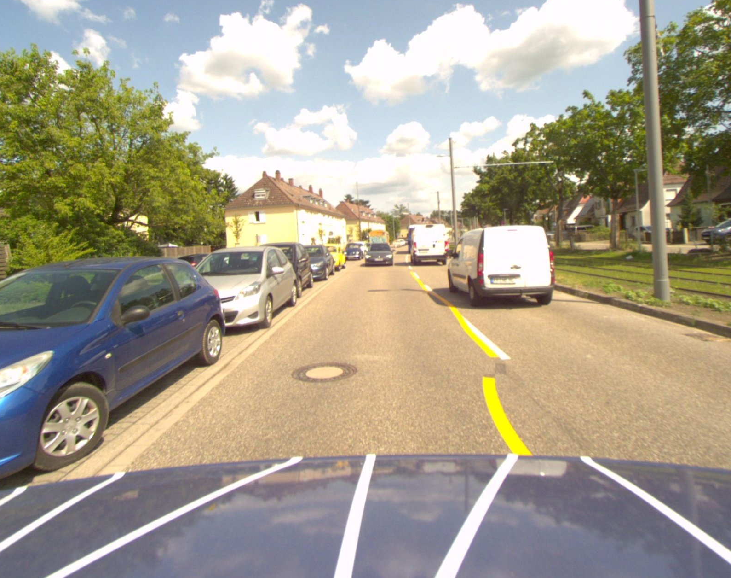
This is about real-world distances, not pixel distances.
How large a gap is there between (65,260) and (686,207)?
45.8 metres

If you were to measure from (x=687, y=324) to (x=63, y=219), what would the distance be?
18.8 m

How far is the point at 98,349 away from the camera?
3.47 meters

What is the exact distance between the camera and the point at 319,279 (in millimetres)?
16507

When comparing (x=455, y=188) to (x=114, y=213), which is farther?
(x=455, y=188)

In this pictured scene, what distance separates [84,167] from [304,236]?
36.5m

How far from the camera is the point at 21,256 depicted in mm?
14009

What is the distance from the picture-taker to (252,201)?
167 ft

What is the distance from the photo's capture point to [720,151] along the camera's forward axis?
1682cm

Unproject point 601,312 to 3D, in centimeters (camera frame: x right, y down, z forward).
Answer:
(529, 50, 938)

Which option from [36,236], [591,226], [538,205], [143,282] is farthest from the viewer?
[591,226]

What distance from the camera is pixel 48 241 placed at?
13621 millimetres

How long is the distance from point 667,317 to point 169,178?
18675 mm

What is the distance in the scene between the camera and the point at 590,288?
13.0 m

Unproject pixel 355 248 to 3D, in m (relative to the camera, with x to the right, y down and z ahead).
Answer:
(-0.79, -3.48, 34.99)

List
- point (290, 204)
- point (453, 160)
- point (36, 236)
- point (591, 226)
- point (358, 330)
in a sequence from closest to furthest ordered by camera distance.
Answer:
point (358, 330) → point (36, 236) → point (453, 160) → point (290, 204) → point (591, 226)

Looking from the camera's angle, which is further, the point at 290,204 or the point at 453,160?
the point at 290,204

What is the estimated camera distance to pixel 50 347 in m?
3.30

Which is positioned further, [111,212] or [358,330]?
[111,212]

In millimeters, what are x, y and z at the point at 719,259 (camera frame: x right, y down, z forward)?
(15412, -1338, 17937)

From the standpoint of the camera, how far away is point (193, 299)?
17.5 ft

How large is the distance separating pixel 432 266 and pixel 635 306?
17.5 metres

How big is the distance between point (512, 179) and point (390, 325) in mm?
40792
